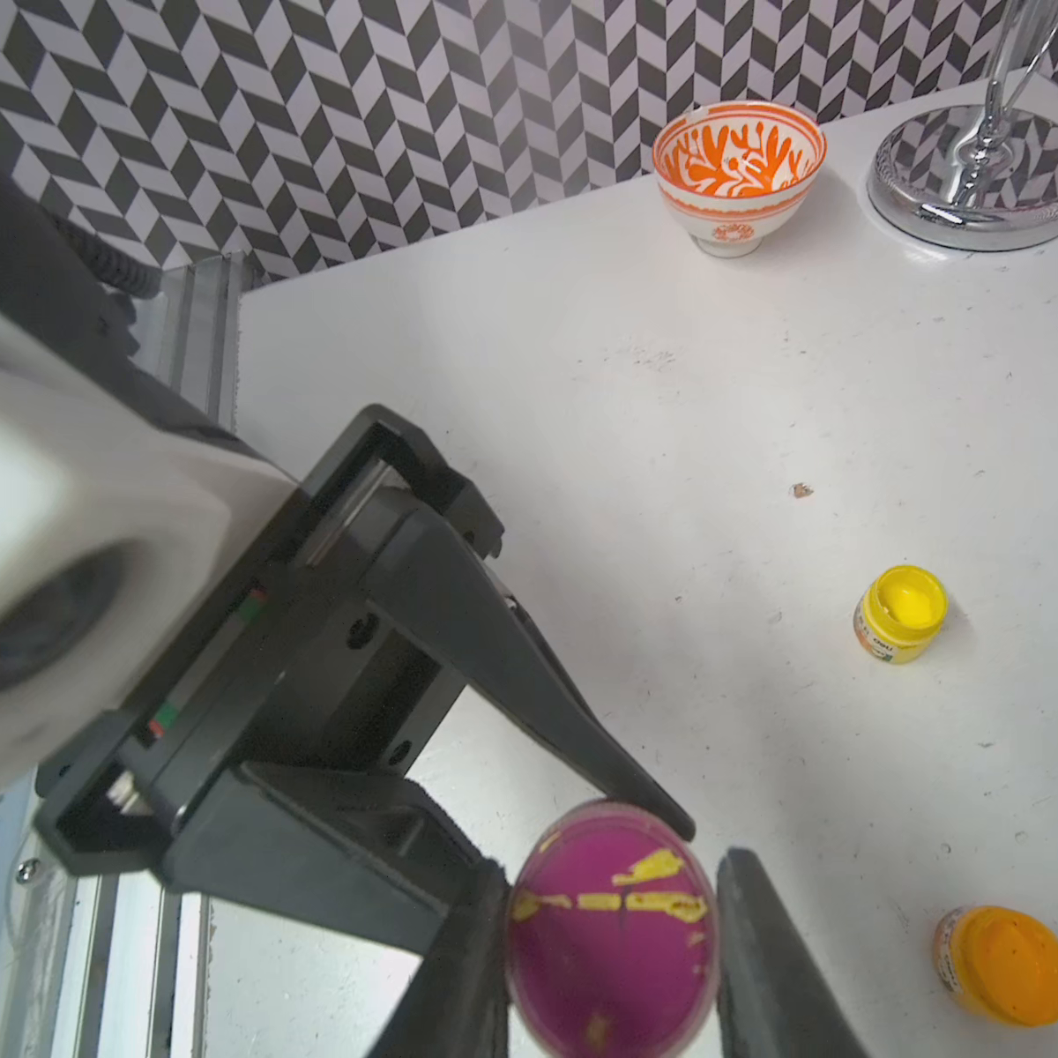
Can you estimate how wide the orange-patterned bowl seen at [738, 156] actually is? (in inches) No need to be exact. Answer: roughly 4 in
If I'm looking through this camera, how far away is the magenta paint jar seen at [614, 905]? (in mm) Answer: roughly 93 mm
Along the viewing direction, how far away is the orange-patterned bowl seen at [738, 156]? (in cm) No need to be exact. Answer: roughly 43 cm
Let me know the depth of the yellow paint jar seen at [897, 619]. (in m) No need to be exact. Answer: roughly 0.27 m
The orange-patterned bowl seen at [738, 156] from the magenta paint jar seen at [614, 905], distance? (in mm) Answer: roughly 479 mm
